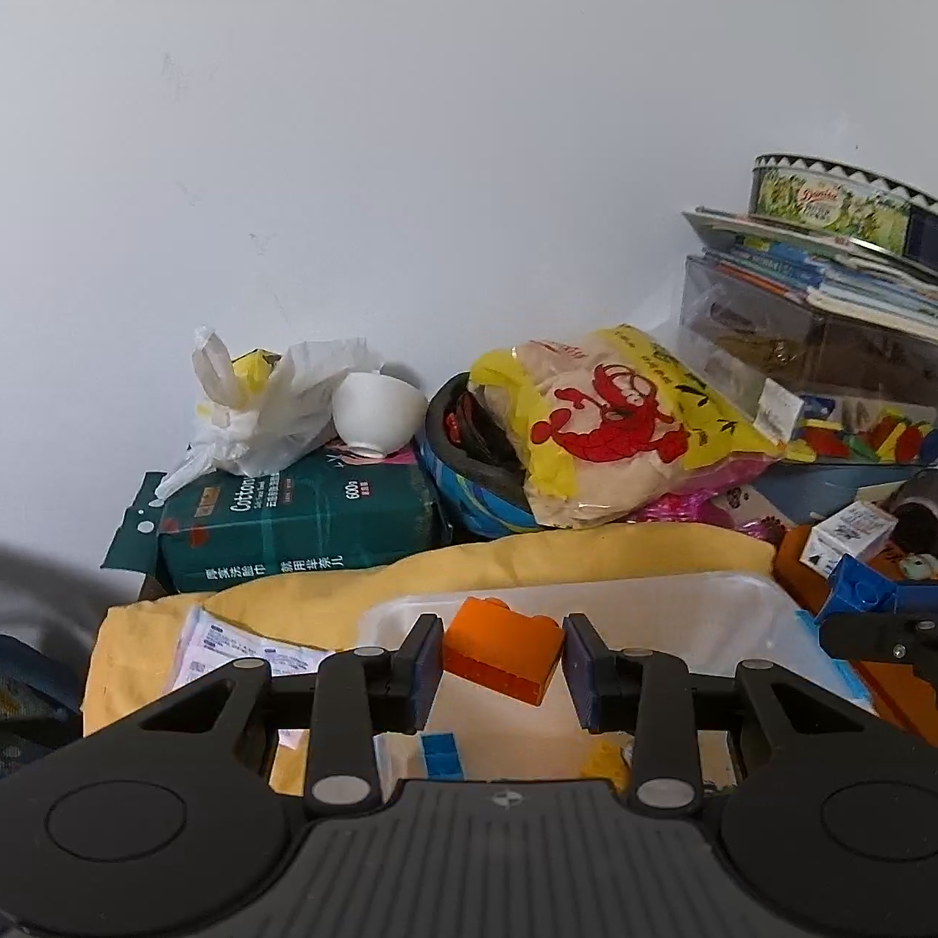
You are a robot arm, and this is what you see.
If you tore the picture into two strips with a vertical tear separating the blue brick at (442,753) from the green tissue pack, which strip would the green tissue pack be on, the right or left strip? left
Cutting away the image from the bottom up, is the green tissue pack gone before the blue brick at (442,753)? no
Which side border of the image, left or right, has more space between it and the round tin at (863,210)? left
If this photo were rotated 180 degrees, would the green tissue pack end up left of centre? no
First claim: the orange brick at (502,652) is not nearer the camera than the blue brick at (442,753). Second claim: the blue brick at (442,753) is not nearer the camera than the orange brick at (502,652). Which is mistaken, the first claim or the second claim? the first claim
